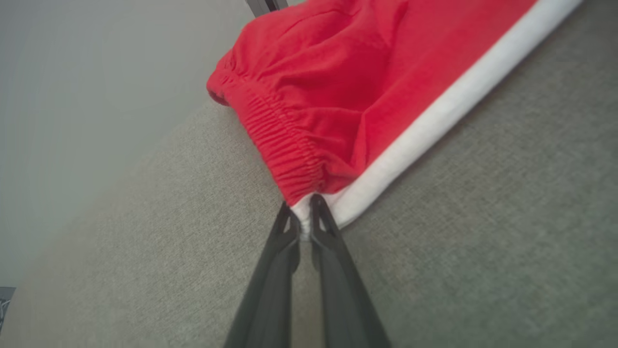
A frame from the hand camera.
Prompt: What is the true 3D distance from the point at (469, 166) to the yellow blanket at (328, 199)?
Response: I don't see the yellow blanket anywhere in the frame.

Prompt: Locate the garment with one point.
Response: (347, 87)

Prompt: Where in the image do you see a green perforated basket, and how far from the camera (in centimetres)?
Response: I'd need a view that shows the green perforated basket, and this one doesn't.

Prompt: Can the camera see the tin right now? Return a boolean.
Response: False

